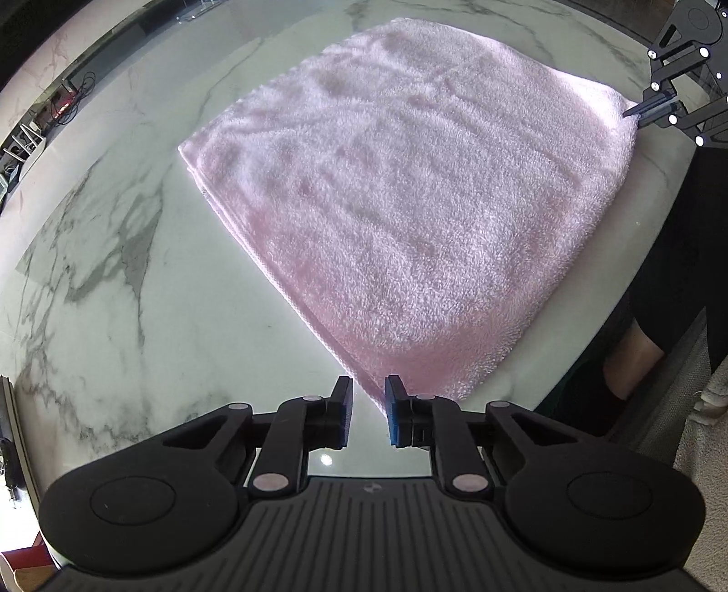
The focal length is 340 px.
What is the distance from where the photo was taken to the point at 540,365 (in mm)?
167

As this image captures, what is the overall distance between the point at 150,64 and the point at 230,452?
142.8 cm

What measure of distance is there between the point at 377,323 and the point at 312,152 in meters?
0.139

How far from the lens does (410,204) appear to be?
204mm

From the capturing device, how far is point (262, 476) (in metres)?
0.061

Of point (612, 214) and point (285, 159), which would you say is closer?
point (612, 214)

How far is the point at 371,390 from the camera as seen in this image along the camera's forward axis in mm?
173

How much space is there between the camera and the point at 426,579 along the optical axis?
1.44 inches

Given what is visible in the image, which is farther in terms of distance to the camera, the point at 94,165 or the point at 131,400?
the point at 94,165

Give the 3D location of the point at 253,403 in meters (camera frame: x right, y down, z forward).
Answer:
(-0.069, 0.058, 0.184)

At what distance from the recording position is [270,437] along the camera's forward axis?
77 mm

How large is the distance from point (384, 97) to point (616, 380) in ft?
1.344

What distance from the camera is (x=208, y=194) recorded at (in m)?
0.246

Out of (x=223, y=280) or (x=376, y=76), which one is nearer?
(x=223, y=280)

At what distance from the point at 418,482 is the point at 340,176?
202 mm

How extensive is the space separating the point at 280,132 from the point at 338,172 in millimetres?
78

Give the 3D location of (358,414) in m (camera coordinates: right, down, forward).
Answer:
(-0.007, 0.059, 0.174)

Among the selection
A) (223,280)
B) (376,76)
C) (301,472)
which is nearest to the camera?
(301,472)

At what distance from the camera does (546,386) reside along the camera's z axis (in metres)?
0.163

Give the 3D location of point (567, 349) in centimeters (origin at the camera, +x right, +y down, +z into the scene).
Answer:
(11.1, 2.6, 16.7)

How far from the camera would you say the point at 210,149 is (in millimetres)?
259

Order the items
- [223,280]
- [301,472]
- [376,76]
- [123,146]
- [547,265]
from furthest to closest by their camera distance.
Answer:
[123,146], [376,76], [223,280], [547,265], [301,472]

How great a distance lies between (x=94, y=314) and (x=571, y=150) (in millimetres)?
422
